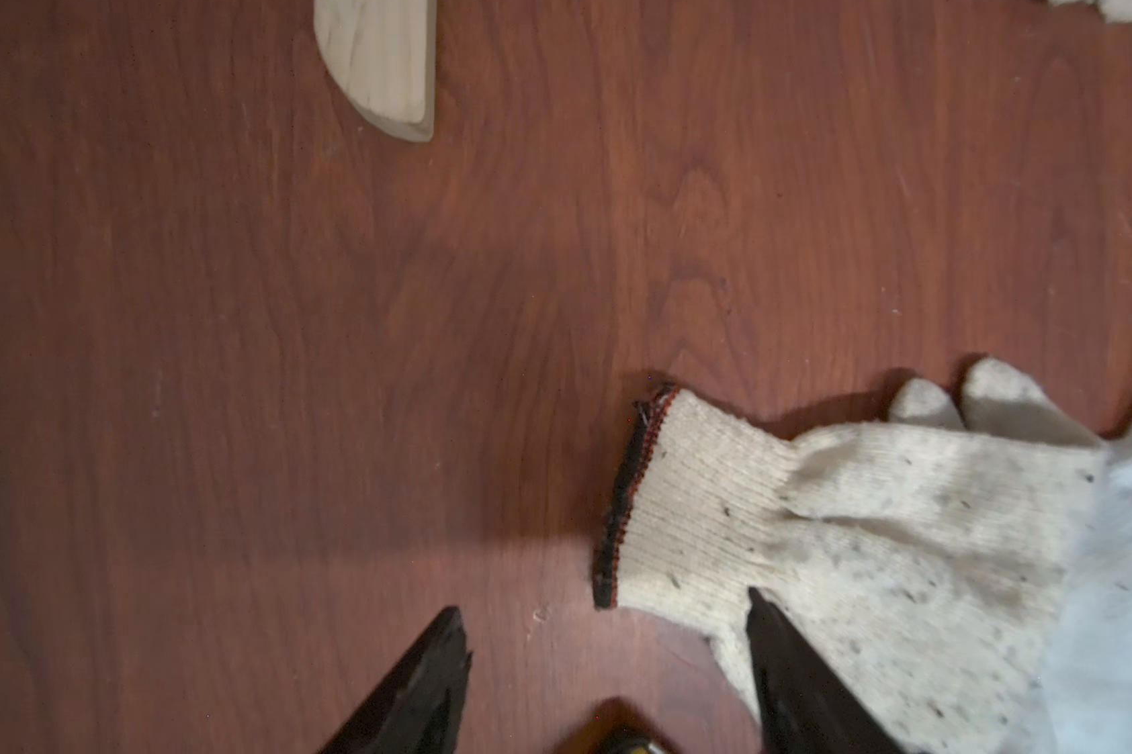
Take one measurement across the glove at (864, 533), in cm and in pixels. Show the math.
Real span ≈ 14.2 cm
Edge pixels: (619, 475), (1063, 580)
Span in pixels = √((1063 − 619)² + (580 − 475)²) = 456 px
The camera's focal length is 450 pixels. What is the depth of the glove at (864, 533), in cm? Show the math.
Distance from the camera = focal length × real span ÷ span in pixels = 450 × 14.2 ÷ 456 = 14.0 cm
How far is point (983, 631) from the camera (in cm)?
14.2
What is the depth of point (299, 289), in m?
0.14
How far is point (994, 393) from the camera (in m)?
0.15
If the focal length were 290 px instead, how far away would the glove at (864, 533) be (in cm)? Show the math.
Distance from the camera = focal length × real span ÷ span in pixels = 290 × 14.2 ÷ 456 = 9.0 cm
